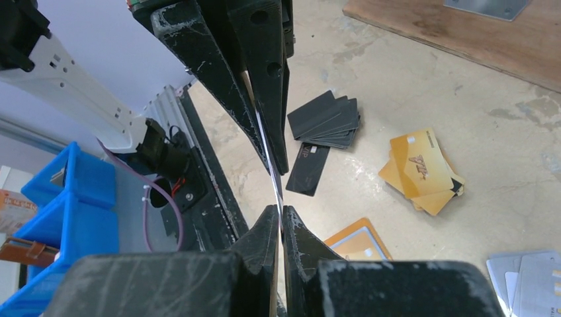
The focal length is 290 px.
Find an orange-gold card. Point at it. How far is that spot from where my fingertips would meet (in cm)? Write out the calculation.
Where the fingertips would meet: at (282, 213), depth ≈ 14.8 cm
Orange-gold card: at (425, 179), depth ≈ 34.2 cm
Forward = object depth - fingertip depth = 34.2 - 14.8 = 19.4 cm
Right of the fingertips ≈ 16.9 cm
Down from the fingertips ≈ -0.5 cm
Total distance = √(forward² + right² + down²) = √(19.4² + 16.9² + (-0.5)²) = 25.7 cm
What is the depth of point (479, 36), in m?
0.386
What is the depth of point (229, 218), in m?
0.498
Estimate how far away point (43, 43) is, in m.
0.313
